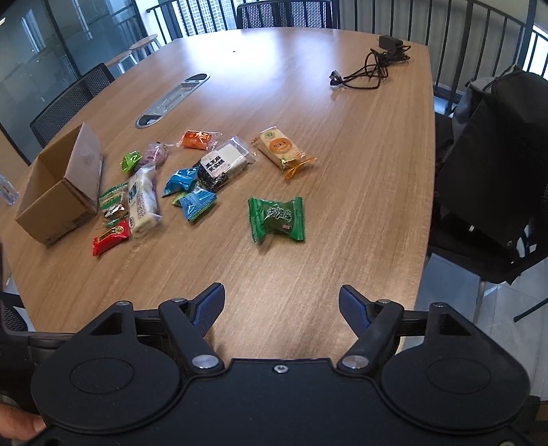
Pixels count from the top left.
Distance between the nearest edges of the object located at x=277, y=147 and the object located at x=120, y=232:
22.5 cm
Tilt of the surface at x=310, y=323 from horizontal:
0 deg
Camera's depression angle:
56 deg
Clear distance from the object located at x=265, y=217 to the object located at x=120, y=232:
18.5 cm
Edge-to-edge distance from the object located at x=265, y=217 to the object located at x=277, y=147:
4.3 cm
